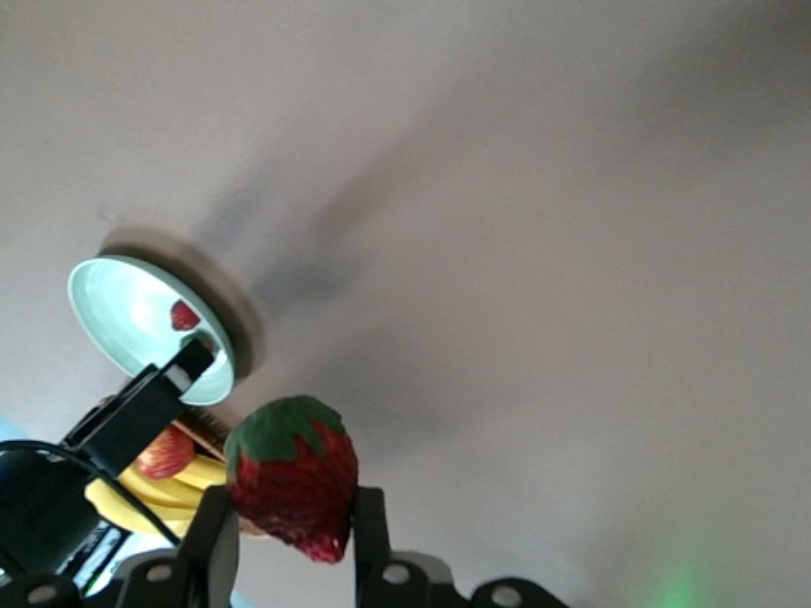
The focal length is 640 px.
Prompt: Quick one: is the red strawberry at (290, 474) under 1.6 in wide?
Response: yes

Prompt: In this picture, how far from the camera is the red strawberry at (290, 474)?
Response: In this image, the depth of the red strawberry at (290, 474) is roughly 14.0 cm.

